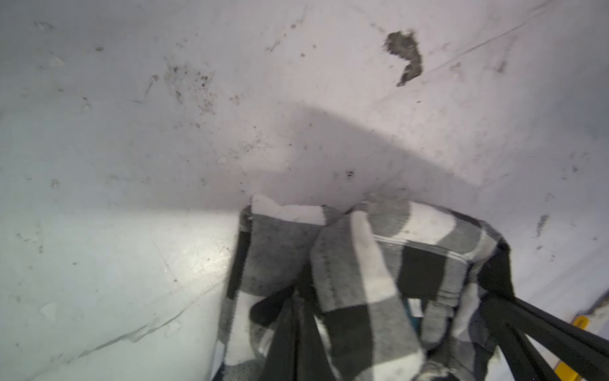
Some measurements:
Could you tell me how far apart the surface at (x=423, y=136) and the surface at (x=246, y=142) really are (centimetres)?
around 12.0 cm

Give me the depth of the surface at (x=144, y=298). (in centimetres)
around 11.7 cm

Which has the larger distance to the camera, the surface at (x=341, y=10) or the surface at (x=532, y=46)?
the surface at (x=532, y=46)

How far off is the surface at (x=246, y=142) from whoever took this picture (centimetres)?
around 11.2 cm

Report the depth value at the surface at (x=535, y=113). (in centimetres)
around 18.8 cm

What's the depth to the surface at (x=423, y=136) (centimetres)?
around 15.2 cm

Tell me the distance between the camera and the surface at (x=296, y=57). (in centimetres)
around 10.9 cm

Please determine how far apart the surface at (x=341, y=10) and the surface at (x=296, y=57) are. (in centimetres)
around 3.2 cm

